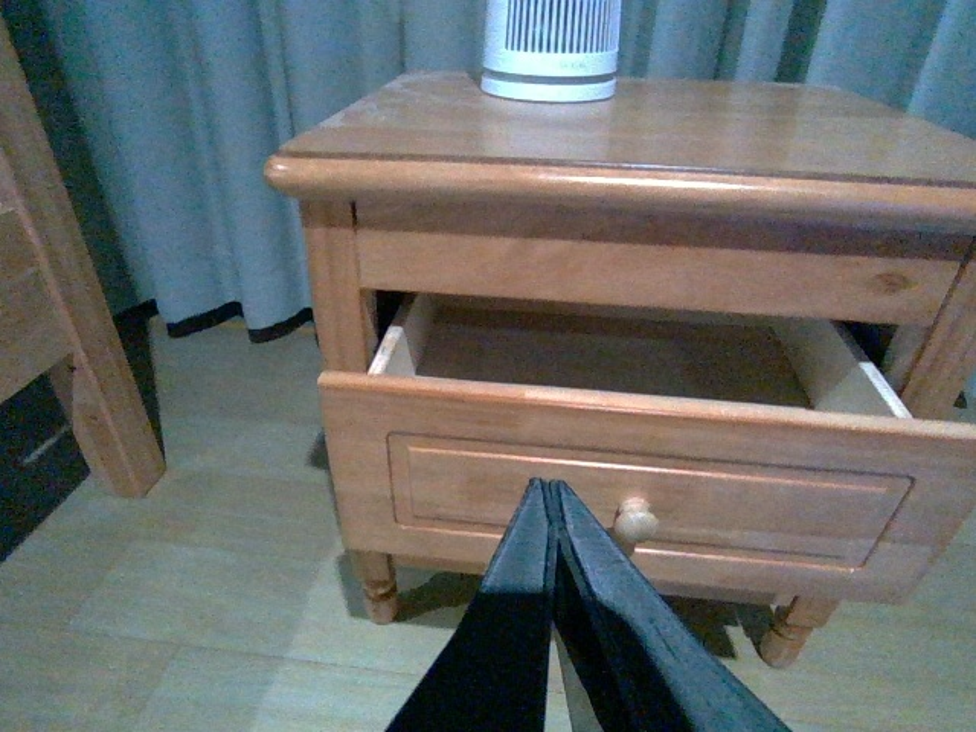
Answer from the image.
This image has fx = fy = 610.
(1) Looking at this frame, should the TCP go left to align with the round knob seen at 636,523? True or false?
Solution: False
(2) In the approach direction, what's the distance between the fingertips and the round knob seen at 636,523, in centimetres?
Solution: Along the gripper's pointing direction, the round knob seen at 636,523 lies ahead of the fingertips by 18 centimetres.
